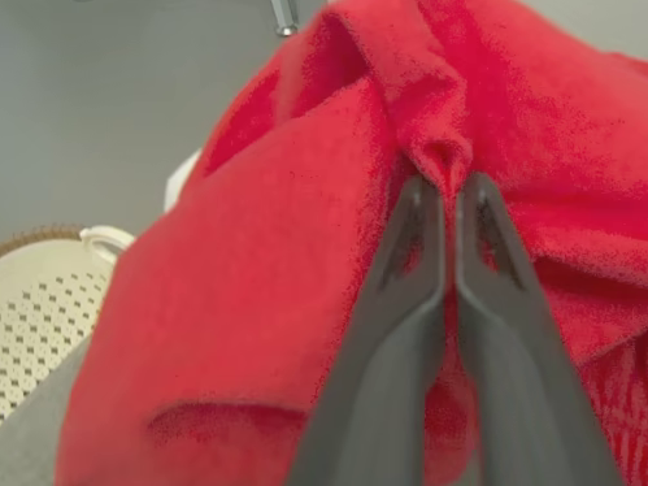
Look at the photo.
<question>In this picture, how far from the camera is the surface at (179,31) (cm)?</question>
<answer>99.4 centimetres</answer>
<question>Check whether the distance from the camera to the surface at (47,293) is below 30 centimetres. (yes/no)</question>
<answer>No</answer>
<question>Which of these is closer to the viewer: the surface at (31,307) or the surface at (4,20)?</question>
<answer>The surface at (31,307)</answer>
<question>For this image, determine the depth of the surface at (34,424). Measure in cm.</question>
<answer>21.3 centimetres</answer>
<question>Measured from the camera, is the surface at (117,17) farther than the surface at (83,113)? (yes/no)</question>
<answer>Yes</answer>
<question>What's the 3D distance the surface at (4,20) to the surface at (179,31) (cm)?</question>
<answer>33.6 centimetres</answer>
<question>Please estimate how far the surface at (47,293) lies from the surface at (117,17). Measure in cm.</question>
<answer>62.6 centimetres</answer>
